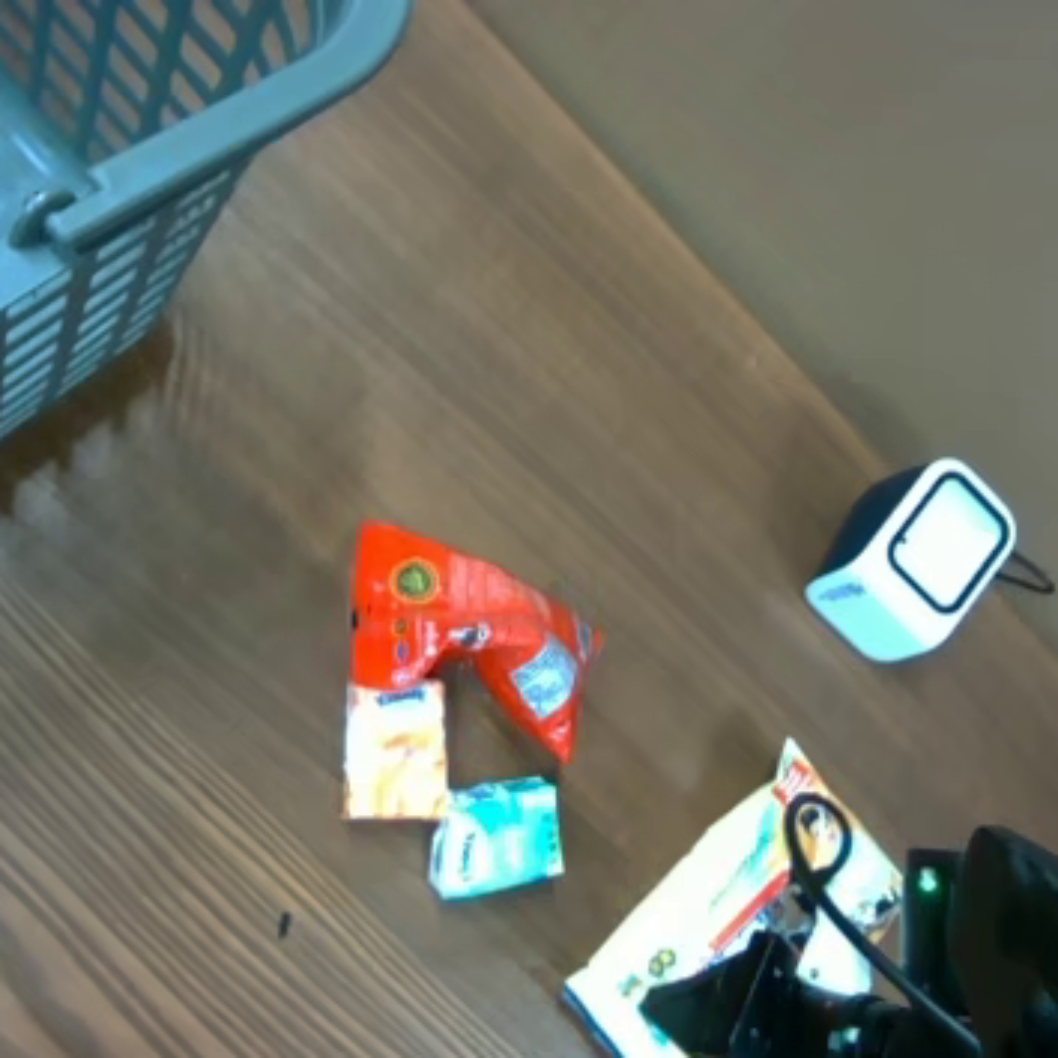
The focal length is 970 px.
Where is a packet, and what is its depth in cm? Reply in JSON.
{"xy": [500, 835], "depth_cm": 52.3}
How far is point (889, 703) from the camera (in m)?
0.70
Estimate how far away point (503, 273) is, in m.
0.66
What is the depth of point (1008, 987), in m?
0.09
